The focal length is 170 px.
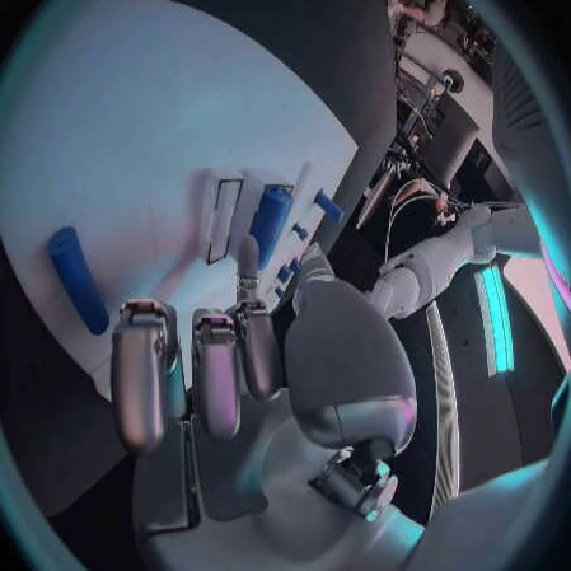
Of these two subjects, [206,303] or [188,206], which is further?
[206,303]

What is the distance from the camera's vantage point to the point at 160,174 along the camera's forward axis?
0.064 m

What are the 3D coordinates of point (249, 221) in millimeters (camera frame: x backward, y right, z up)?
(-128, -27, 40)

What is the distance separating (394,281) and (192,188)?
36.2cm

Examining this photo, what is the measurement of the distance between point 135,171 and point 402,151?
95.3 centimetres

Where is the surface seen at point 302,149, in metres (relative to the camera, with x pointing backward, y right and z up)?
(-0.143, 0.016, 0.103)

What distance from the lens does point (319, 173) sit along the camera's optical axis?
200mm

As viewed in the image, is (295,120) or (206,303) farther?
(206,303)

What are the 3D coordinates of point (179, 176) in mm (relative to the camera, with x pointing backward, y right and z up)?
(-73, -55, 47)

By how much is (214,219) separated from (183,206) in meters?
0.021

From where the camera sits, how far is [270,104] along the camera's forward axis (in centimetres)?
8.8

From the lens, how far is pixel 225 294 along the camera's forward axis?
19.2 centimetres

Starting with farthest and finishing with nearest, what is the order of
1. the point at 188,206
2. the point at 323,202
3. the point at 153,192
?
the point at 323,202 → the point at 188,206 → the point at 153,192

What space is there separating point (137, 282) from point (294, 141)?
0.147 m

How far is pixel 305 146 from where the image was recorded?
0.475 ft

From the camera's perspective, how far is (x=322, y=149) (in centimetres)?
16.9

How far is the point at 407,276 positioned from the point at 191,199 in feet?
1.251

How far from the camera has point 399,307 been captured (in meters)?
0.308

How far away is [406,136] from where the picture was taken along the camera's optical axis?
533mm

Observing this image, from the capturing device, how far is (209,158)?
81mm

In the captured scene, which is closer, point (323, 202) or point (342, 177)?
point (323, 202)

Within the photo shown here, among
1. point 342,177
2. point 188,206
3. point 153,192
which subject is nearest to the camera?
point 153,192

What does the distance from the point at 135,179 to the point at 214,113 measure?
0.154ft
